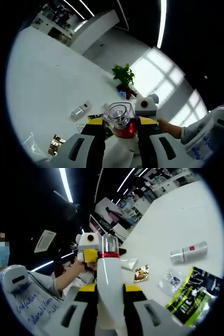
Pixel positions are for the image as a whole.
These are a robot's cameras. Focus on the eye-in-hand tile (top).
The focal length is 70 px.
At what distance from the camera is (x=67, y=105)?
0.21 m

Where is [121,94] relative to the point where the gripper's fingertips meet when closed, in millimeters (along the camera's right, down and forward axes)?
(30, 47, 770)

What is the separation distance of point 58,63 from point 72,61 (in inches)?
8.70

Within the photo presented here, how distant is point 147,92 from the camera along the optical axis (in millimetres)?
2211

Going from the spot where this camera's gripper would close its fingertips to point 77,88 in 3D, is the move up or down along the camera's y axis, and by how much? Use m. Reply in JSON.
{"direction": "up", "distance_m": 0.037}

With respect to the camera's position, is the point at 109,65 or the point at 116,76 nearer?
the point at 116,76

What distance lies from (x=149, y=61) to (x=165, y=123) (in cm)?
238.9

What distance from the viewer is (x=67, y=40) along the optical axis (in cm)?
185.5

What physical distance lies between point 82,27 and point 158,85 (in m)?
3.28

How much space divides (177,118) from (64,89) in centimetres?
289.4

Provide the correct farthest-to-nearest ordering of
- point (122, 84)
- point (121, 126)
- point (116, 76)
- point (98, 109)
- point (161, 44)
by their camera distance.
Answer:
point (161, 44)
point (122, 84)
point (116, 76)
point (98, 109)
point (121, 126)

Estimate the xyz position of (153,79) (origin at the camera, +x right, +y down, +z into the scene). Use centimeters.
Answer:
(110.4, -21.2, 219.1)

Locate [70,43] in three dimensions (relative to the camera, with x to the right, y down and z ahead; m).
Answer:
(-1.639, -1.442, 1.794)

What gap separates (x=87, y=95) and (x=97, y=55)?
9.099 feet

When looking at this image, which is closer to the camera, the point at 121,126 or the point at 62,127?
the point at 121,126

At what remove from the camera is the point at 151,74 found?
2.22 metres

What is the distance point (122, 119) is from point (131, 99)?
1.16m

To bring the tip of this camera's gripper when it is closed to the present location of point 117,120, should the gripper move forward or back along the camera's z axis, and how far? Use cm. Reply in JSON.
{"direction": "back", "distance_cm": 3.2}

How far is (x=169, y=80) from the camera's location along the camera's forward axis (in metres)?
2.04

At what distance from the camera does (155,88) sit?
7.065 ft

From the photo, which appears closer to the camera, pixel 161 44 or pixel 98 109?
pixel 98 109

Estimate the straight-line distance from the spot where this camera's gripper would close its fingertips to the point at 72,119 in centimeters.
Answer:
17.5

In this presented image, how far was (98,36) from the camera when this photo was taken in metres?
2.23

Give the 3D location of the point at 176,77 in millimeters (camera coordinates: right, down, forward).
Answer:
(1994, -314, 1986)

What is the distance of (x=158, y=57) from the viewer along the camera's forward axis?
220.7 centimetres

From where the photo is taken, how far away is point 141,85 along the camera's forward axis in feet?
7.46

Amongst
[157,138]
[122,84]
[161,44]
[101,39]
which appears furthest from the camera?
[101,39]
